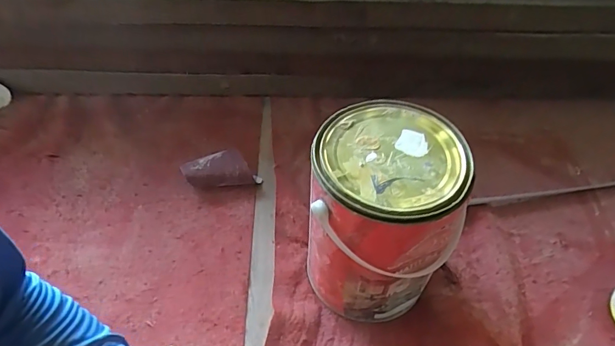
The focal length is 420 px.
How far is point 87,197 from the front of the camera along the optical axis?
0.712m

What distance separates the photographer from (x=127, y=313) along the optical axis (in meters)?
0.575

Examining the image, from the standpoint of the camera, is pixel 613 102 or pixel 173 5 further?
pixel 613 102

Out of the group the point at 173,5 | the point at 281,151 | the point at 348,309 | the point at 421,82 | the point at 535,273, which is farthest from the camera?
the point at 421,82

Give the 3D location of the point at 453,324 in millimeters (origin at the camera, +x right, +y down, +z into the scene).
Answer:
(204, 212, 579)

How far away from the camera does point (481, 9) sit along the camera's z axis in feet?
2.437

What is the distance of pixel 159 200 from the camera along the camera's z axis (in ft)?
2.298

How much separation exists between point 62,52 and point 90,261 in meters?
0.418

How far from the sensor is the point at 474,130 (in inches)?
34.15

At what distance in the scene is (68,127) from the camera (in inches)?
32.59

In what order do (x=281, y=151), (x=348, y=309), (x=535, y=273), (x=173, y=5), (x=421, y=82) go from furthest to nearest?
1. (x=421, y=82)
2. (x=281, y=151)
3. (x=173, y=5)
4. (x=535, y=273)
5. (x=348, y=309)

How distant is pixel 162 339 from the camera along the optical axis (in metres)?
0.550

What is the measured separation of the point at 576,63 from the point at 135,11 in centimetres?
86.2

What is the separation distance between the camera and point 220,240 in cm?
65.8

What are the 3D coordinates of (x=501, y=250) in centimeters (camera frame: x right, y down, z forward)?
(30.4, 12.2, 65.1)

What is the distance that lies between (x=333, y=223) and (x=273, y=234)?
0.238m

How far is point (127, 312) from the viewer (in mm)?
575

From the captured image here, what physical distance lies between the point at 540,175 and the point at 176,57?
720 mm

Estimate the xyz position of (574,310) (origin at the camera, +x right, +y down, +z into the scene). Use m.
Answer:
(0.386, 0.198, 0.601)

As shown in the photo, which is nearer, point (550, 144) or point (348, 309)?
point (348, 309)

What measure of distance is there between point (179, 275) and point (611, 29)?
35.26 inches

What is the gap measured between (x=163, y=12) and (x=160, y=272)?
435 mm

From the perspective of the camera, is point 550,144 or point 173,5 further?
point 550,144
